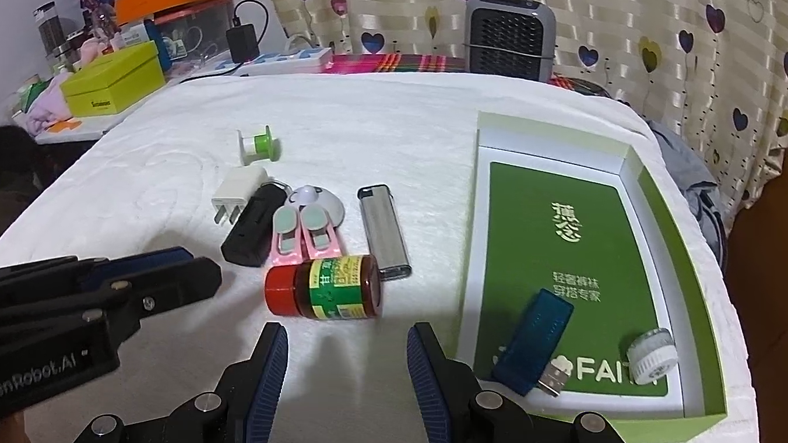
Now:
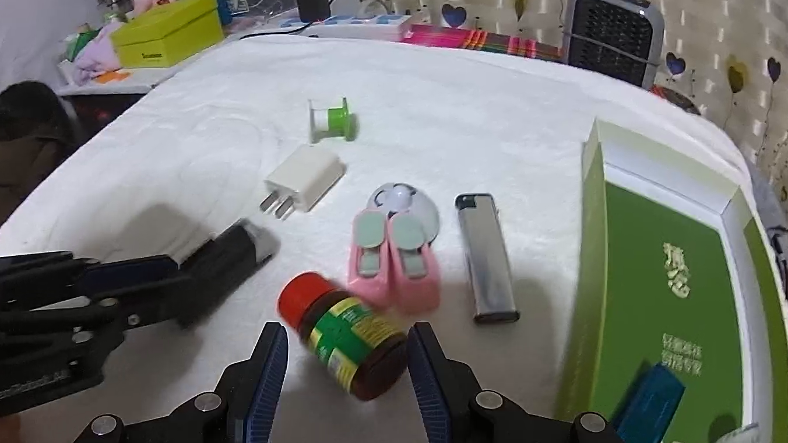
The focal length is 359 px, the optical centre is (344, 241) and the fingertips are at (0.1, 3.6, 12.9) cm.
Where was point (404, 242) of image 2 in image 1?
[312, 225]
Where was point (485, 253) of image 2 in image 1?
[380, 227]
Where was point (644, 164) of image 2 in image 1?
[533, 142]
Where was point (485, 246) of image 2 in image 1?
[380, 222]
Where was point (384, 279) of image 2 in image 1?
[298, 254]
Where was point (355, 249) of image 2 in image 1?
[276, 235]
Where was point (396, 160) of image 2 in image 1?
[312, 170]
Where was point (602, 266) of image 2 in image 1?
[484, 225]
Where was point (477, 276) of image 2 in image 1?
[375, 245]
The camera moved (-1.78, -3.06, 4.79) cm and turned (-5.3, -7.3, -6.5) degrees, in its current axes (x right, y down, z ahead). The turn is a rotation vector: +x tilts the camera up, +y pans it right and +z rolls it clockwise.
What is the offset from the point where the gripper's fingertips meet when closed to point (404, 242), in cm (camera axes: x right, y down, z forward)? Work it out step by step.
In image 1: (312, 225)
Lens distortion: small
Without the rotation = (312, 225) rotated by (5.3, 7.3, 6.5) degrees = (362, 191)
Shift in y = 191 - 242 = -51 px
Pixels from centre = 191 - 241 = -50 px
Depth = (focal length · move down - pixels from centre · move ahead) / shift = (359 · (-3.06) - (-50) · 4.79) / (-51) = (-1098.54 - (-239.5)) / (-51) = -859.04 / (-51) = 16.8 cm
Right of the camera = (x - centre x) · depth / focal length = (404 - 344) · 16.8 / 359 = 2.8 cm
Down from the camera = (y - centre y) · depth / focal length = (242 - 241) · 16.8 / 359 = 0.0 cm
Offset = (right, down, depth) - fingertips = (2.8, 0.0, 16.8) - (0.1, 3.6, 12.9) = (2.7, -3.6, 3.9) cm
If I closed now, would that point be between the fingertips? no
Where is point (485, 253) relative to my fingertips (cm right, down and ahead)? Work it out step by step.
In image 1: (380, 227)
Lens distortion: too large to triangulate
Estimated depth ≈ 16.8 cm
Right of the camera ≈ 7.0 cm
Down from the camera ≈ 0.6 cm
Offset = (right, down, depth) - fingertips = (7.0, 0.6, 16.8) - (0.1, 3.6, 12.9) = (6.9, -3.0, 3.9) cm
If I closed now, would that point be between the fingertips? no
